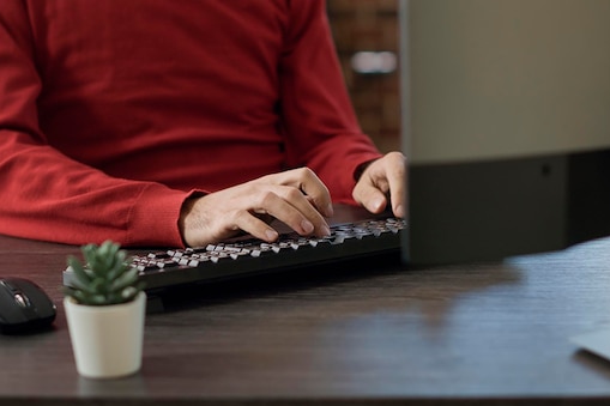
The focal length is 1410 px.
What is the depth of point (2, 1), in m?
1.836
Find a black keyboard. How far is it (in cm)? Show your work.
Location: (265, 255)
Opposite edges: (64, 282), (399, 234)
Size in pixels = √((399 − 64)² + (282 − 234)²) = 338 px
Real size ≈ 35.2 cm
Distance from the camera = focal length × real size / size in pixels = 1410 × 35.2 / 338 = 146.8 cm
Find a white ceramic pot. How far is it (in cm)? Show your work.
Location: (107, 337)
Opposite edges: (64, 300), (140, 367)
Size in pixels = √((140 − 64)² + (367 − 300)²) = 101 px
Real size ≈ 8.8 cm
Distance from the camera = focal length × real size / size in pixels = 1410 × 8.8 / 101 = 122.9 cm
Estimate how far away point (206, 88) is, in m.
2.065
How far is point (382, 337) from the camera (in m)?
1.308
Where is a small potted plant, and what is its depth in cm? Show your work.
Location: (104, 311)
Opposite edges: (100, 244), (110, 376)
Size in pixels = √((110 − 100)² + (376 − 244)²) = 132 px
Real size ≈ 11.4 cm
Distance from the camera = focal length × real size / size in pixels = 1410 × 11.4 / 132 = 121.8 cm
